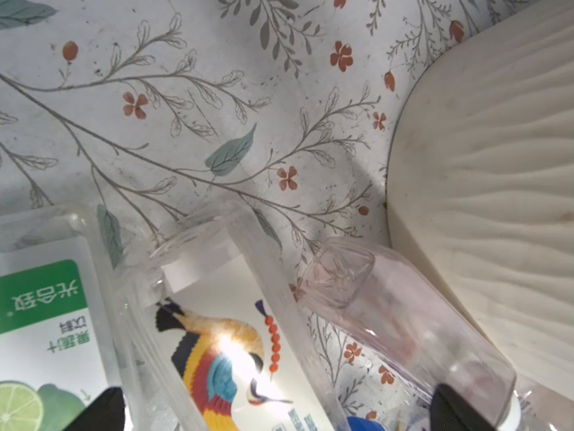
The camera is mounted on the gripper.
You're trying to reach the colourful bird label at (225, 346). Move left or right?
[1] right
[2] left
[2]
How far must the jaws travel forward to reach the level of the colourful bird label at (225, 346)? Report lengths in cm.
2.8 cm
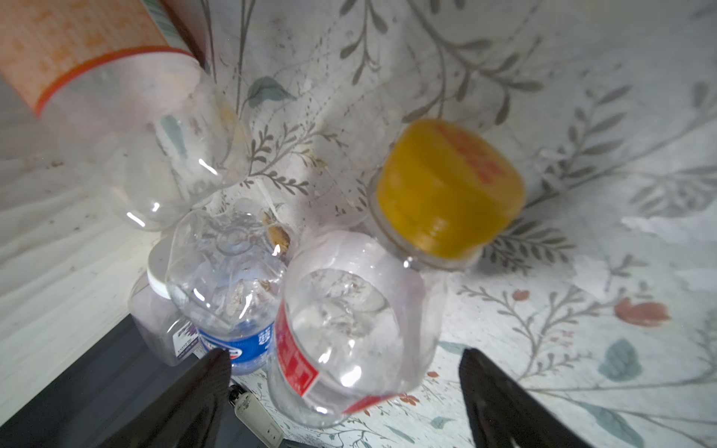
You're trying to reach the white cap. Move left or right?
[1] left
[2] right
[1]
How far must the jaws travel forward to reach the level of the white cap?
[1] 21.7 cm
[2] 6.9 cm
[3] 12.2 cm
[2]
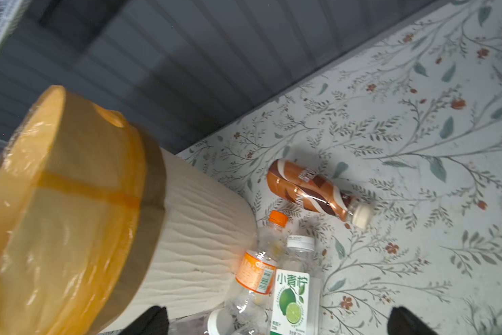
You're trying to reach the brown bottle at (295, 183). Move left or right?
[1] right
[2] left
[1]
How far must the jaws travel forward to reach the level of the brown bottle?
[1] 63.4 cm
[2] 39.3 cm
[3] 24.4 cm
[3]
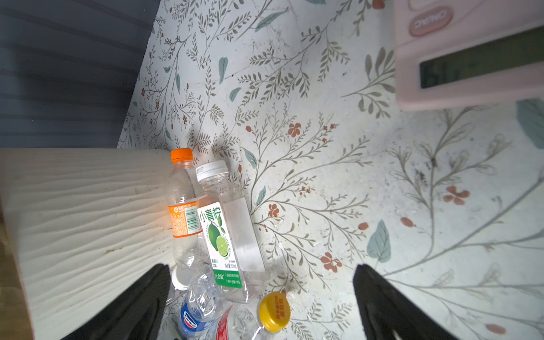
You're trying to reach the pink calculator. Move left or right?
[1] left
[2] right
[2]
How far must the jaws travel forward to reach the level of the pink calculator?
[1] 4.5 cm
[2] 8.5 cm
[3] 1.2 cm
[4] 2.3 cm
[1]
